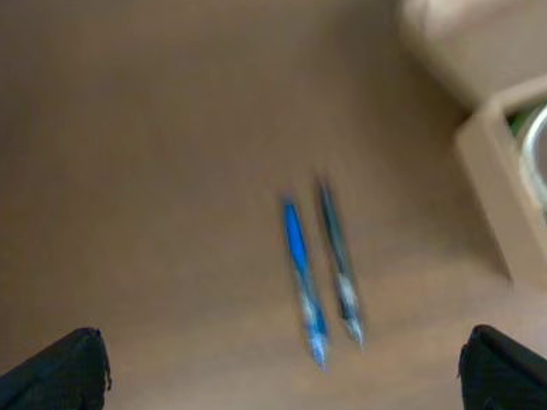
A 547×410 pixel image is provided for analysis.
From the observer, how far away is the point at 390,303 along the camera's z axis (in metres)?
0.387

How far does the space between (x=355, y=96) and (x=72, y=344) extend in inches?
14.23

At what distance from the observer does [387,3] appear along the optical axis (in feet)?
1.339

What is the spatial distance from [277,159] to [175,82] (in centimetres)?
12.6

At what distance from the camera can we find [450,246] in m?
0.381

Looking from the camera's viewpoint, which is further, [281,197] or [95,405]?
[281,197]

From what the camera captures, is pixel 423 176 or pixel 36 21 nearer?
pixel 423 176

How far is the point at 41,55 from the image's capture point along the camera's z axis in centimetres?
47.3

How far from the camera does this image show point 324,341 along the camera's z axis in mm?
394

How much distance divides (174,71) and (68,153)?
132 millimetres

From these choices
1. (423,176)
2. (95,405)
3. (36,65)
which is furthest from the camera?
(36,65)

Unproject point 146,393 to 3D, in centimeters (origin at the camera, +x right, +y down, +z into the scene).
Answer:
(-11.4, 16.9, 42.1)

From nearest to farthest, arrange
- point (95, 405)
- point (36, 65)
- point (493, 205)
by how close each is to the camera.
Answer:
point (95, 405), point (493, 205), point (36, 65)

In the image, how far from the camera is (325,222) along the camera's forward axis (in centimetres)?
39.9

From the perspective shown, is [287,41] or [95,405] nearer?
[95,405]

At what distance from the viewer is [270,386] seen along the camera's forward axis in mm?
400

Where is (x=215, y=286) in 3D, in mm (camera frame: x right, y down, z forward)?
(-51, 72, 416)

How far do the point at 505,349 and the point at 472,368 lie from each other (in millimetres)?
15

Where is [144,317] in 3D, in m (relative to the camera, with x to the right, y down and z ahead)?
(-0.117, 0.102, 0.426)

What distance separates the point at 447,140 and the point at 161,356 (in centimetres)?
31.7

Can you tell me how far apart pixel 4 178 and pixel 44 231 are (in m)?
0.071

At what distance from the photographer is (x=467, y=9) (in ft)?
1.252

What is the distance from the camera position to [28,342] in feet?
1.465
